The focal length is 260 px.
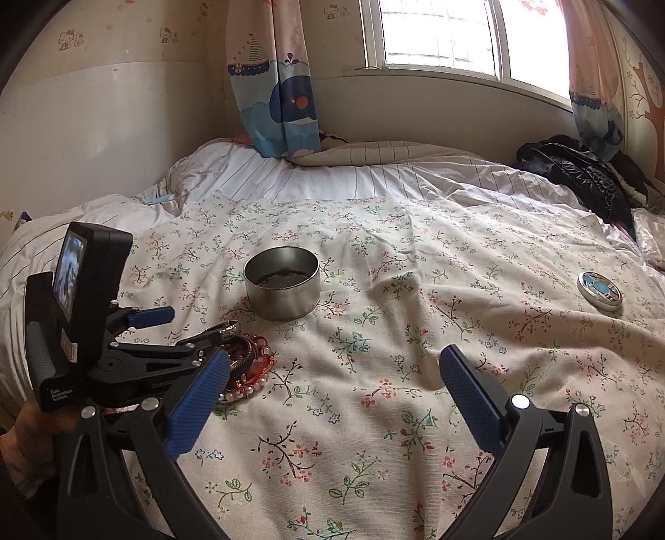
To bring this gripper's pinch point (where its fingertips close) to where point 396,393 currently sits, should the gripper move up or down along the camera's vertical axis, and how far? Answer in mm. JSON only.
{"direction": "down", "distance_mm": 56}

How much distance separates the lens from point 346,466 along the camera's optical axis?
148 millimetres

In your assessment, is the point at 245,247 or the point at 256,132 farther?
the point at 256,132

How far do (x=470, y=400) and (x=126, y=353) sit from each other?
19.3 centimetres

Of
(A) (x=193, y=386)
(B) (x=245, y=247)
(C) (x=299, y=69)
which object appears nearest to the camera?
(A) (x=193, y=386)

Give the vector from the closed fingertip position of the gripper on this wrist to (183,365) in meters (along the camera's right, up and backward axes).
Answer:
(-0.102, -0.022, -0.015)

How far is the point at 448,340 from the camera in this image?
0.787 ft

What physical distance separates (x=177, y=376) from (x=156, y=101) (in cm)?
113.1

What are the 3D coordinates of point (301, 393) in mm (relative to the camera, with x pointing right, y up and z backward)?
(-30, -106, -219)

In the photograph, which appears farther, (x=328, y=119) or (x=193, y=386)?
(x=328, y=119)

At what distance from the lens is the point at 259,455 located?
15.8cm

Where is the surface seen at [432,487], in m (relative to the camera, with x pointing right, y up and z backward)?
(0.065, -0.137, -0.116)

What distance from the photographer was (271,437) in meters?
0.170

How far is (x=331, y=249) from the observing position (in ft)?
1.391

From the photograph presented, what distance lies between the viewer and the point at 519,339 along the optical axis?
0.227m

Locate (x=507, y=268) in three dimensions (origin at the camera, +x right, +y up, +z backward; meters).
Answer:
(0.261, 0.016, -0.321)

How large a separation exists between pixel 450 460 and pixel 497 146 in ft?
4.125

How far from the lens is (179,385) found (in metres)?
0.075

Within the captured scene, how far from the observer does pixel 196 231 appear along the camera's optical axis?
1.840ft

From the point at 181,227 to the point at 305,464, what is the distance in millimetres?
584

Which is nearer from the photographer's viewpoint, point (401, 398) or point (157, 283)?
point (401, 398)

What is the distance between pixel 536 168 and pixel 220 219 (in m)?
1.073

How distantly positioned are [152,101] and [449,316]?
3.950ft

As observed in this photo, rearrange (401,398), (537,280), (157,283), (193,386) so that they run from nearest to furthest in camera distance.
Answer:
(193,386)
(401,398)
(537,280)
(157,283)

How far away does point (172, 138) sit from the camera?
2.650 feet

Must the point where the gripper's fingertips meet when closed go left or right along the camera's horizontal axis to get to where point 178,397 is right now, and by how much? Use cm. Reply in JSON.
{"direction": "left", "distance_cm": 5.4}

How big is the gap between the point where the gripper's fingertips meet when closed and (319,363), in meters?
0.131
